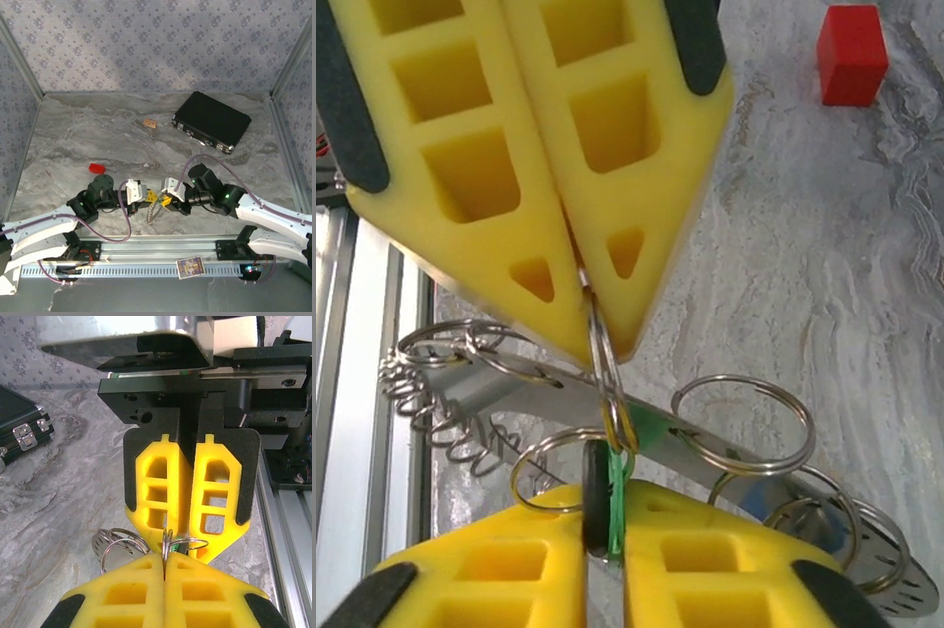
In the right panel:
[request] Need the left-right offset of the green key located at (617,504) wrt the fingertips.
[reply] Laterally, the green key located at (617,504) lies away from the gripper tips by 0.2 cm to the right.
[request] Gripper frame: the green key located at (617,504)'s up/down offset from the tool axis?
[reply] The up/down offset of the green key located at (617,504) from the tool axis, in the tool frame, is 1.2 cm up.
